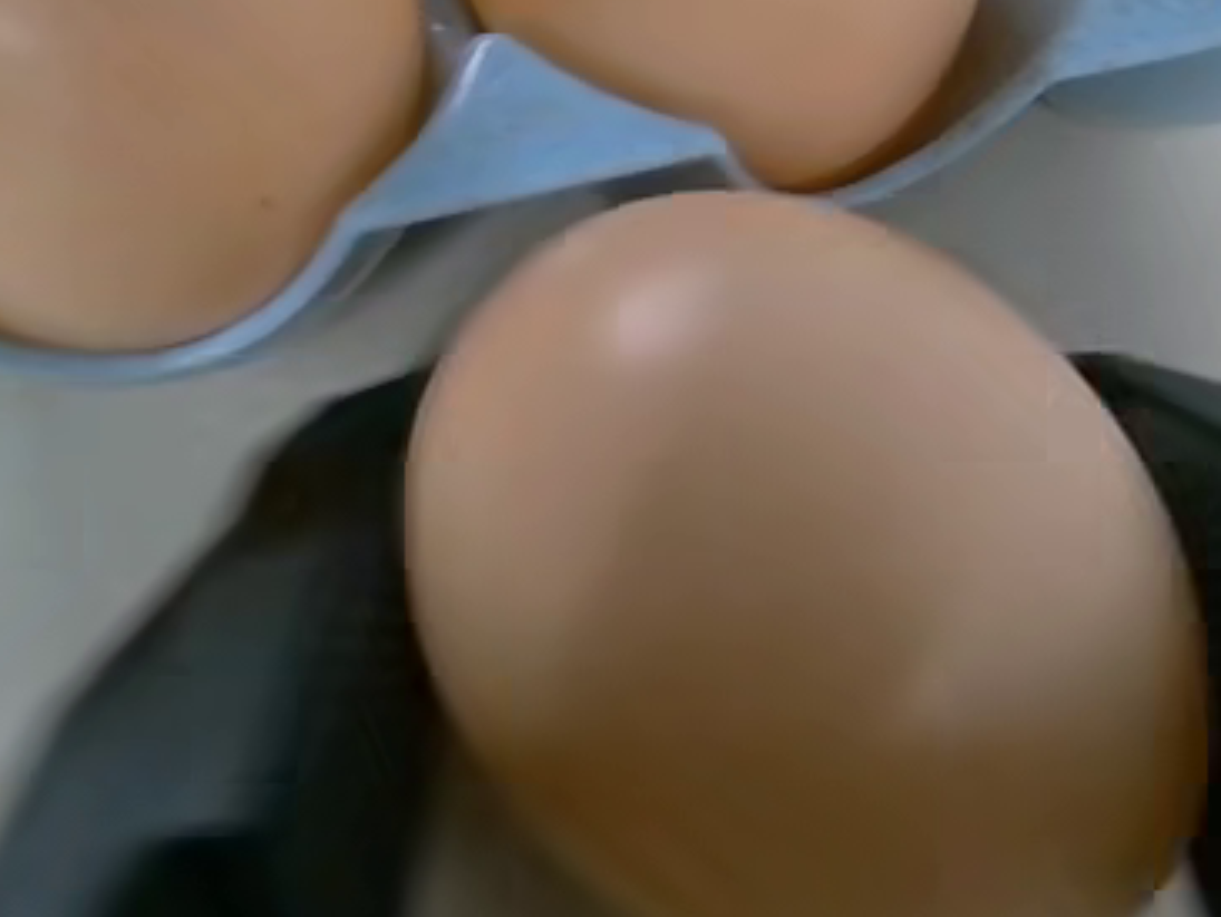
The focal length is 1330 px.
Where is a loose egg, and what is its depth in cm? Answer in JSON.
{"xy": [794, 567], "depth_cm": 6.4}
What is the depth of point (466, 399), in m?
0.073
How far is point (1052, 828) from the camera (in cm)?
6.6
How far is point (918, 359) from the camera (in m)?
0.070
